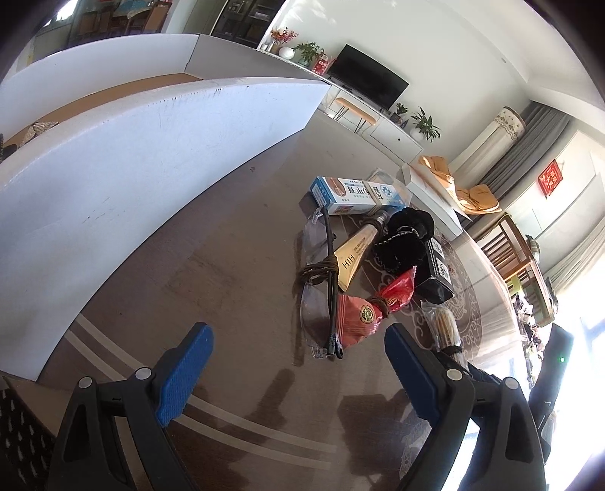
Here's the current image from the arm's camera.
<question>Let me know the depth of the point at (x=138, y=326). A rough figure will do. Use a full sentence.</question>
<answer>The distance between the camera and the point at (x=138, y=326) comes out to 12 centimeters.</answer>
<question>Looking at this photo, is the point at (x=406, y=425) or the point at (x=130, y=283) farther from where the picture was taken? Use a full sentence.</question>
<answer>As for the point at (x=406, y=425) and the point at (x=130, y=283), the farther away is the point at (x=406, y=425).</answer>
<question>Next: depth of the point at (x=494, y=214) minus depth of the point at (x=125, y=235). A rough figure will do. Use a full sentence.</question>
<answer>The depth gap between the point at (x=125, y=235) and the farther point at (x=494, y=214) is 171 centimeters.</answer>
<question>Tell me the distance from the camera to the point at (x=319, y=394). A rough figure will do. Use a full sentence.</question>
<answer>The camera is separated from the point at (x=319, y=394) by 15 centimeters.</answer>
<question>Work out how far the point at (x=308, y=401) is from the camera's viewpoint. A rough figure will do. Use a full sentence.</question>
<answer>The estimated depth of the point at (x=308, y=401) from the camera is 14 centimeters.</answer>
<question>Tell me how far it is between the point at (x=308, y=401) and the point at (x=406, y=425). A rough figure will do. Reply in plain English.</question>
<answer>Straight-line distance, the point at (x=308, y=401) to the point at (x=406, y=425): 11 centimeters.</answer>
